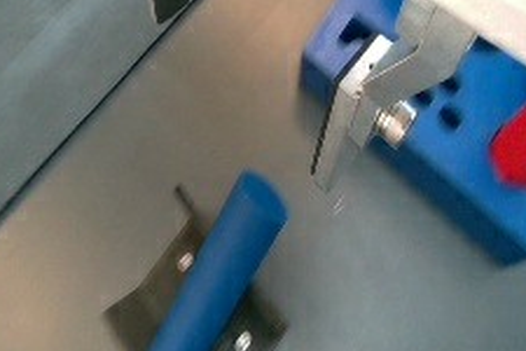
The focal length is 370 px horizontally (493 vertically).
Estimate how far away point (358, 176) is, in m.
0.361
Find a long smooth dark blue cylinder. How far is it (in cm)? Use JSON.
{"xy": [253, 214], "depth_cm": 23.7}
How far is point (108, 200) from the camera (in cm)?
38.5
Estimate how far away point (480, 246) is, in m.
0.326
